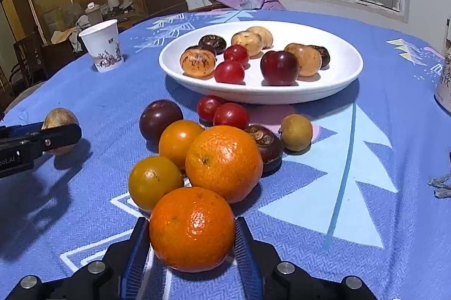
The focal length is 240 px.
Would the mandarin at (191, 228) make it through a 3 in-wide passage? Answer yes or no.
yes
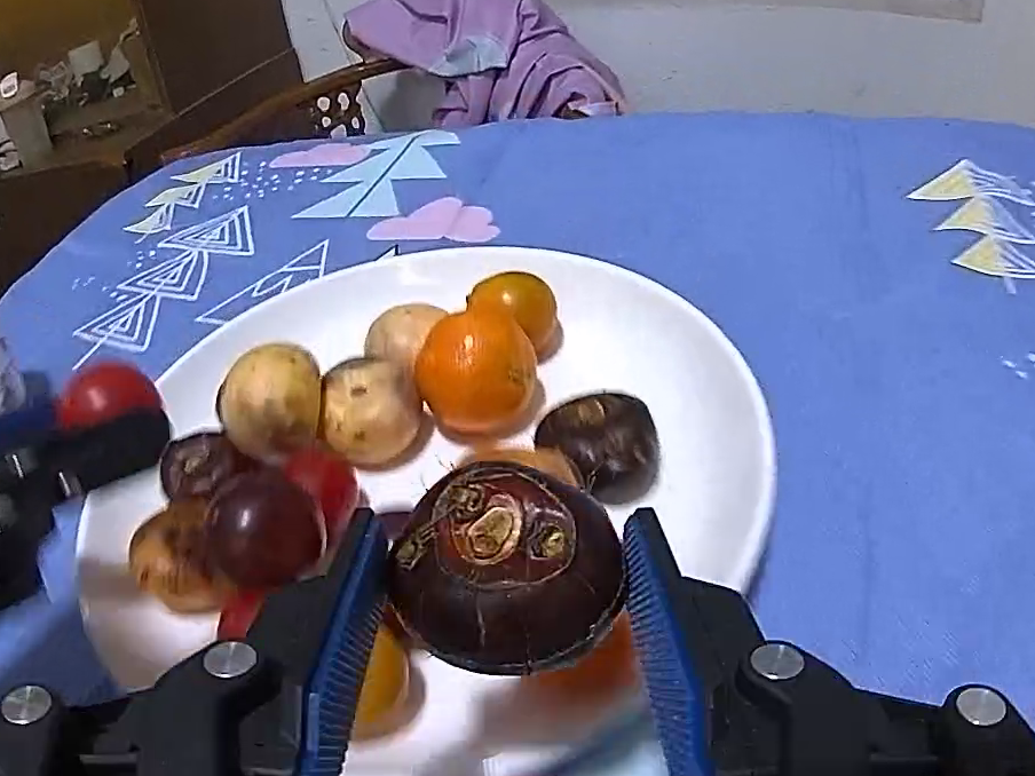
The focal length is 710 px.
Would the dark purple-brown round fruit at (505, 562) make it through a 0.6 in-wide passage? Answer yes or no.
no
